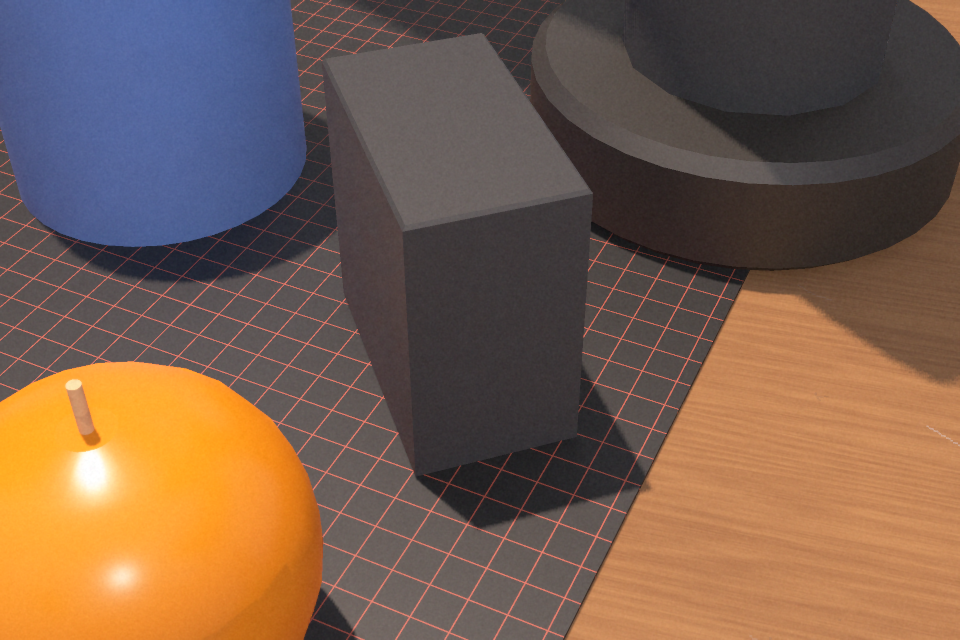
<question>Which of point <279, 129> and point <825, 617> is the camera farther from?
[A] point <279, 129>
[B] point <825, 617></question>
<answer>[A]</answer>
<question>Which of point <466, 170> and point <931, 286> is the camera farther from?
[A] point <931, 286>
[B] point <466, 170></question>
<answer>[A]</answer>
<question>Which of the box seen at <459, 248> and point <266, 629> is the camera farther from?
[A] the box seen at <459, 248>
[B] point <266, 629></question>
<answer>[A]</answer>
<question>Which of point <669, 173> and point <522, 191> is the camera farther from?
[A] point <669, 173>
[B] point <522, 191></question>
<answer>[A]</answer>
<question>If I drew a straight line from point <466, 170> to the box seen at <459, 248>, how long would it be? Give it in mm. A rough figure will do.</question>
<answer>18 millimeters</answer>
